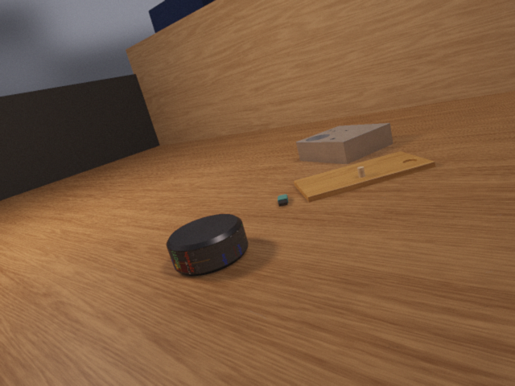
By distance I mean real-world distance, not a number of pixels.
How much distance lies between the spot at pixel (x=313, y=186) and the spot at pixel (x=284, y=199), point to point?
4.9 cm
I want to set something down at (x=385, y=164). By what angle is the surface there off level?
0 degrees
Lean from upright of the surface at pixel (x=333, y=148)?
0 degrees
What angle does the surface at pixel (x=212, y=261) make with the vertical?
0 degrees
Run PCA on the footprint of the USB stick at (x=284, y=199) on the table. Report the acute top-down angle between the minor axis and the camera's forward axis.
86 degrees
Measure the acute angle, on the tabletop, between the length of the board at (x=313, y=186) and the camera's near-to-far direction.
88 degrees
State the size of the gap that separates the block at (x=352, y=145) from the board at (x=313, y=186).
3.9 cm
